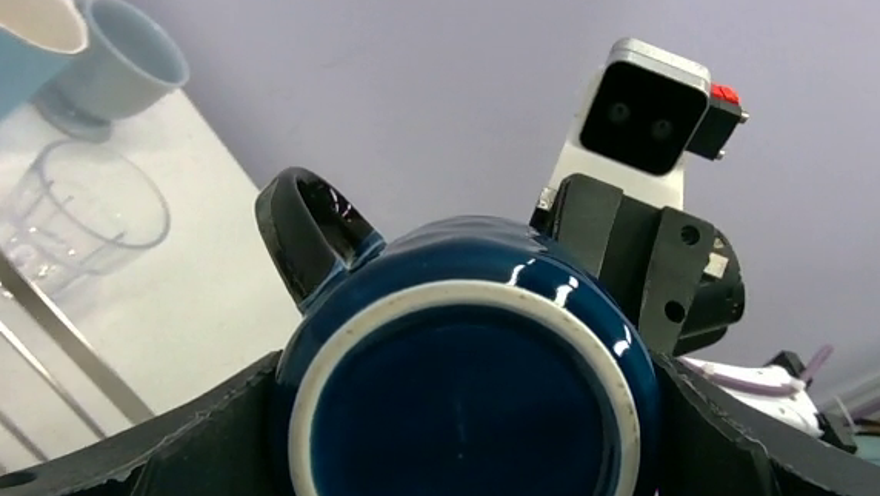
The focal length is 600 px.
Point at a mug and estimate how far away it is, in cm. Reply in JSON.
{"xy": [463, 421], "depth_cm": 12.0}
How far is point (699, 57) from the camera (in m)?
0.645
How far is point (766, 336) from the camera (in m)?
0.735
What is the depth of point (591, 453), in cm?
12.2
